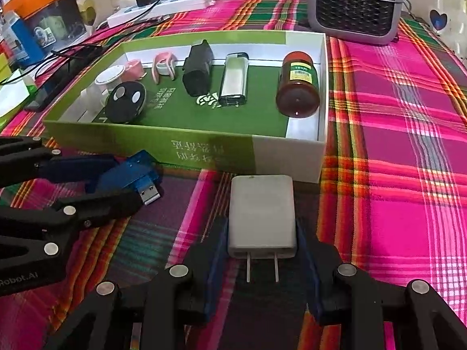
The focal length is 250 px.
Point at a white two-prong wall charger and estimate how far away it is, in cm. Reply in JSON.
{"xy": [262, 217], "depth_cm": 11.3}
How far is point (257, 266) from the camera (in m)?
0.117
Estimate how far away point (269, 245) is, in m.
0.104
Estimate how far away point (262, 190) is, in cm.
12.2
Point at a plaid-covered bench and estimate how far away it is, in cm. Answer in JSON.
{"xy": [443, 153], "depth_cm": 15.2}
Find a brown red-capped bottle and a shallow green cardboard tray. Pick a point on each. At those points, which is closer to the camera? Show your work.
Brown red-capped bottle: at (299, 84), depth ≈ 15.8 cm
Shallow green cardboard tray: at (217, 148), depth ≈ 13.7 cm
Compare the depths: 13.7 < 15.8
Closer: shallow green cardboard tray
